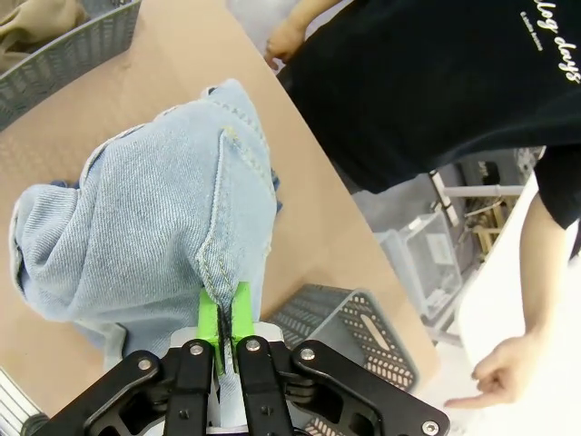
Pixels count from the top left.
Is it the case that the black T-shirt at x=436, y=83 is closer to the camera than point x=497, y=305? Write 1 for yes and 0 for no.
1

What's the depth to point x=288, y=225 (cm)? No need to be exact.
The camera is 49cm from point x=288, y=225.

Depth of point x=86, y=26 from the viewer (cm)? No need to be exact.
Depth: 22cm.

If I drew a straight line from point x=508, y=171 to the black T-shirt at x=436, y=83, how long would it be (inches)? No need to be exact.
I get 66in.

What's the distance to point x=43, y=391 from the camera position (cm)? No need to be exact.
33cm or so.

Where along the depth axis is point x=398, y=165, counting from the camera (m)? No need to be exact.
Maybe 0.53m.

